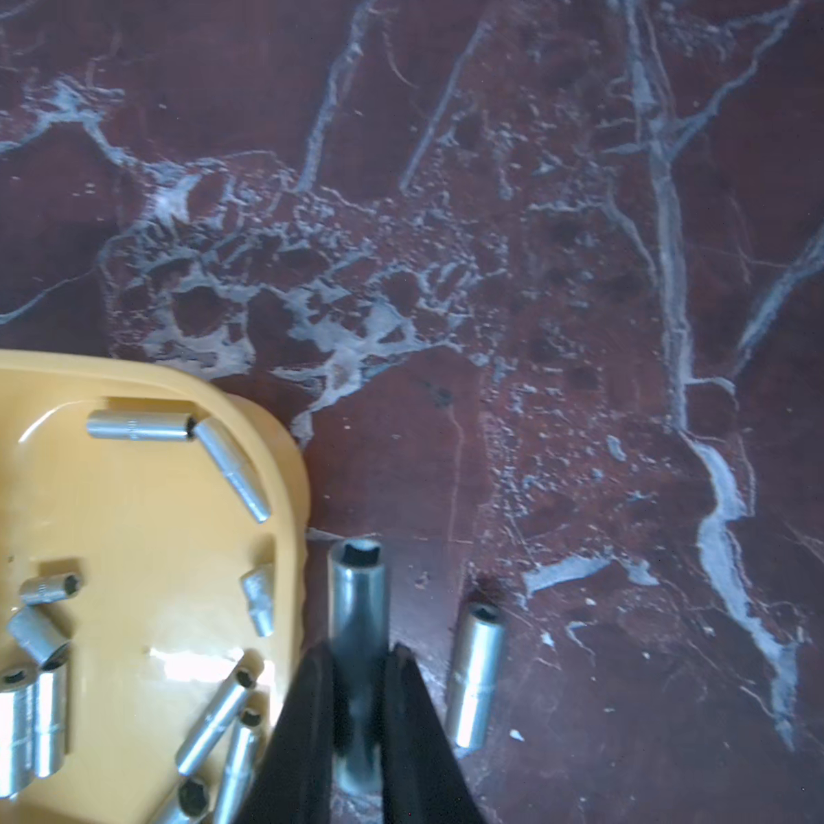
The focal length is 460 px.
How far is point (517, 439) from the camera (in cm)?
18.5
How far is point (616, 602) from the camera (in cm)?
18.3
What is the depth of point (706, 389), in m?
0.17
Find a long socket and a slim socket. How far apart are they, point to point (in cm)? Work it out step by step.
Long socket: pixel (229, 699), depth ≈ 19.5 cm
Slim socket: pixel (476, 656), depth ≈ 17.6 cm
Gap in the image plane ≈ 10.3 cm
Depth gap = 19.5 − 17.6 = 1.9 cm
Distance = √(gap in the image plane² + depth gap²) = √(10.3² + 1.9²) = 10.5 cm
